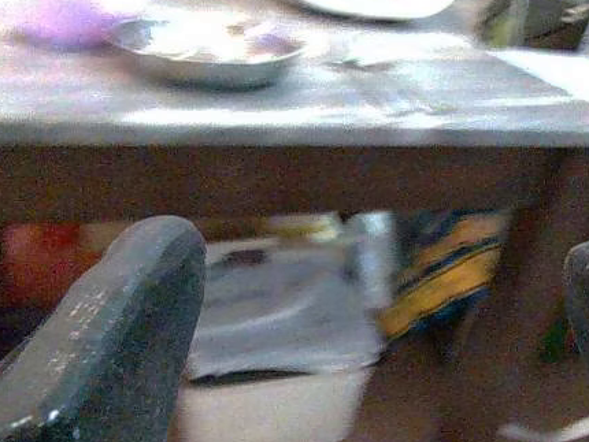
(1) Can you tell how far the spot at (x=522, y=132) is from the camera? [millimeters]
Solution: The spot at (x=522, y=132) sits about 449 mm away.
(2) Can you tell how far the spot at (x=293, y=438) is from the camera? [millimeters]
Solution: The spot at (x=293, y=438) sits about 984 mm away.
(3) Can you tell how far the spot at (x=310, y=249) is from the camera? [millimeters]
Solution: The spot at (x=310, y=249) sits about 1037 mm away.
(4) Can you tell how far the spot at (x=521, y=39) is from the camera? [millimeters]
Solution: The spot at (x=521, y=39) sits about 987 mm away.
(5) Can you tell how far the spot at (x=449, y=108) is from the camera? [millimeters]
Solution: The spot at (x=449, y=108) sits about 475 mm away.
(6) Can you tell how far the spot at (x=200, y=52) is from the camera? [millimeters]
Solution: The spot at (x=200, y=52) sits about 510 mm away.
